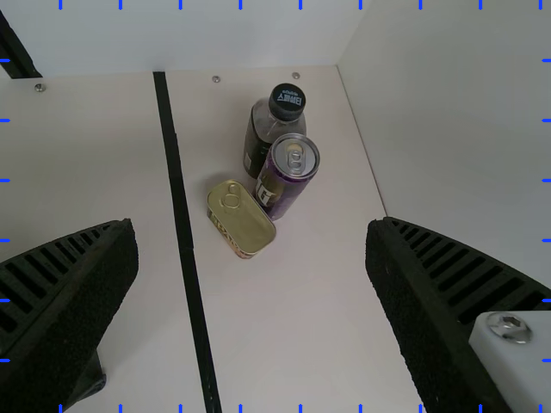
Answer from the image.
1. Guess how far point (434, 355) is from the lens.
Looks like 66 mm.
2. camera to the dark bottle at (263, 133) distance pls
Approximately 399 mm.
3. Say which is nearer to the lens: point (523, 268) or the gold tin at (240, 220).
Point (523, 268).
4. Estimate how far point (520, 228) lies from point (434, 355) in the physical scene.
Just about 348 mm.
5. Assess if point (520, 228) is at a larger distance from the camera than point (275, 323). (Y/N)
N.
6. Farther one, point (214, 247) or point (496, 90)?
Point (214, 247), by depth.
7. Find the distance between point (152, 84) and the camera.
Close to 528 mm.
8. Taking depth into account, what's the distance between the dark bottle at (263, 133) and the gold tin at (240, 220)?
They're about 114 mm apart.
